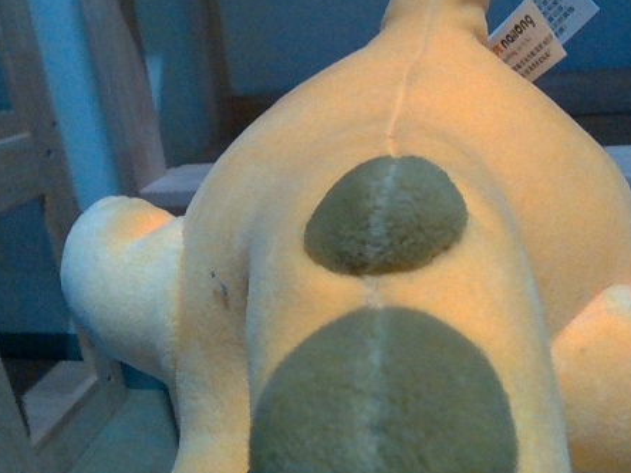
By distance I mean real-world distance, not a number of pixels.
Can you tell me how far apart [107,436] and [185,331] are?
0.896 m

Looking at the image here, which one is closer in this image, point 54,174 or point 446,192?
point 446,192

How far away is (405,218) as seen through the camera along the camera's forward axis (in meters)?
0.064

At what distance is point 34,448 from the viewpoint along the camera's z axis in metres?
0.785

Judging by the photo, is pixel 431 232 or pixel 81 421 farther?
pixel 81 421

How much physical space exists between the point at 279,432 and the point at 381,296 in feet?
0.060

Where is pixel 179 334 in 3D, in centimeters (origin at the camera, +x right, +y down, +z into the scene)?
(-3.0, 2.2, 12.8)

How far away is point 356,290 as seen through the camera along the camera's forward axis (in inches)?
2.53

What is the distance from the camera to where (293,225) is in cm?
7.7

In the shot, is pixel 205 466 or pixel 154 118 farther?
pixel 154 118

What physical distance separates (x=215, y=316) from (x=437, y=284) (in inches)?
2.65

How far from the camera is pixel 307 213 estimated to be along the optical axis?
0.252 ft

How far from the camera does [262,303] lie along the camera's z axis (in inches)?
2.91

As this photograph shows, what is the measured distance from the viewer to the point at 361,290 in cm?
6.4

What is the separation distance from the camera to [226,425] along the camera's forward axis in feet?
0.383

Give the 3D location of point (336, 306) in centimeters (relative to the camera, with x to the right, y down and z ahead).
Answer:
(0.2, 0.8, 6.4)

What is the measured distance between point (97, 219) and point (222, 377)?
70 mm

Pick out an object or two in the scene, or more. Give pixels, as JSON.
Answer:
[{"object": "white tag", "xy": [536, 26]}, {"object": "orange-yellow plush toy", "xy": [405, 318]}]
